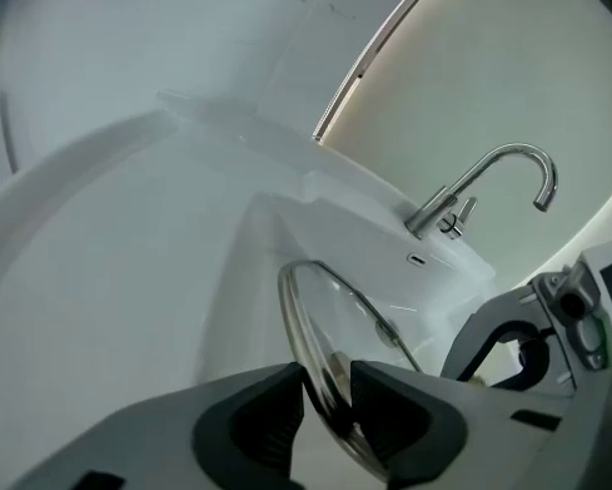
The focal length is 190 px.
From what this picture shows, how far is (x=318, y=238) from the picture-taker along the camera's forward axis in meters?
0.280

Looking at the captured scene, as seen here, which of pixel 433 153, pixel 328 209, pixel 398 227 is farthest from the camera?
pixel 433 153

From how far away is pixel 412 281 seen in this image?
34.7 centimetres

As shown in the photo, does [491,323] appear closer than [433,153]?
Yes

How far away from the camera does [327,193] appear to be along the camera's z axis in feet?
0.887

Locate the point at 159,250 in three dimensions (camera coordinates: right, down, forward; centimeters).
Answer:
(-10.6, 0.1, 12.0)

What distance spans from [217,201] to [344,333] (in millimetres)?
232

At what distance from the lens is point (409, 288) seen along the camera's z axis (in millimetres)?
358

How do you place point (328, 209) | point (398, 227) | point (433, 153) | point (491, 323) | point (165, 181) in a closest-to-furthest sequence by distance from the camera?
point (491, 323) < point (165, 181) < point (328, 209) < point (398, 227) < point (433, 153)

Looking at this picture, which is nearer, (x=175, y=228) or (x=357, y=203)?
(x=175, y=228)

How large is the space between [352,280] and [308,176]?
0.190 metres

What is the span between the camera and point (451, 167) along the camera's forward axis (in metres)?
0.429

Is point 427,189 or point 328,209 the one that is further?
point 427,189

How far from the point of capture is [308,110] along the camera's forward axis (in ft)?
0.910

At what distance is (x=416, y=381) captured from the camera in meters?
0.055

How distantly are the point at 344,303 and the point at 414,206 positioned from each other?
25.0cm

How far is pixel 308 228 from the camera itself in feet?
0.885

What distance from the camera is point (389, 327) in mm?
314

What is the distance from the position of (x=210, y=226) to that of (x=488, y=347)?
244mm

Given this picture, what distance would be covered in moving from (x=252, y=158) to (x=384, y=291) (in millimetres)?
335

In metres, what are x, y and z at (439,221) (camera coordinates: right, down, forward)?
(0.260, -0.054, 0.318)

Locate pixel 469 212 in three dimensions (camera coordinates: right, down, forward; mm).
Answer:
(340, -80, 314)

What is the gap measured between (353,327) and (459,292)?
1.171 feet
